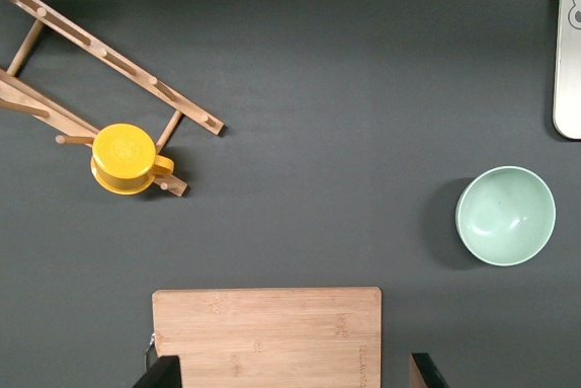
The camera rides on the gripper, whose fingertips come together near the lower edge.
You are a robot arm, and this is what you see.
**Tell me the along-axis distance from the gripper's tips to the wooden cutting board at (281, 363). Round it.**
Around 0.40 metres

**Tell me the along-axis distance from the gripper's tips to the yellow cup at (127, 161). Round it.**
Around 0.30 metres

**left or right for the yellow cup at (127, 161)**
Left

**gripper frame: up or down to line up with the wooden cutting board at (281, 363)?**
Down

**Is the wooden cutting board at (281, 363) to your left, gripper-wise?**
Yes

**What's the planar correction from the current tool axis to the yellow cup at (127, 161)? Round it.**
Left 0.22 metres, up 0.12 metres

